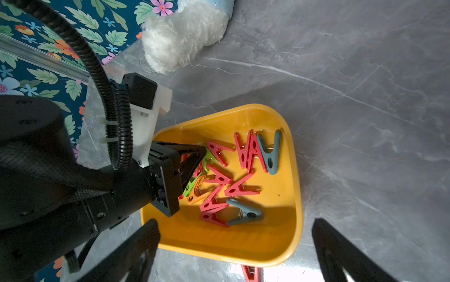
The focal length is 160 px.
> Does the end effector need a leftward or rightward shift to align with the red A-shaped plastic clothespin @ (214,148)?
Left
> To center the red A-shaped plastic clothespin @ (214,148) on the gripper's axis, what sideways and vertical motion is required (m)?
0.028 metres to the left, 0.047 metres down
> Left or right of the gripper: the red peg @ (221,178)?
Left
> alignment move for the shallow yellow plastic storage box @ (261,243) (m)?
0.036 metres to the right, 0.099 metres down
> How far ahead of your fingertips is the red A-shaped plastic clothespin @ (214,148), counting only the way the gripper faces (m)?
Around 0.170 metres
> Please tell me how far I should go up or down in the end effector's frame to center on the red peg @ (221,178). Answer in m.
0.082 metres down
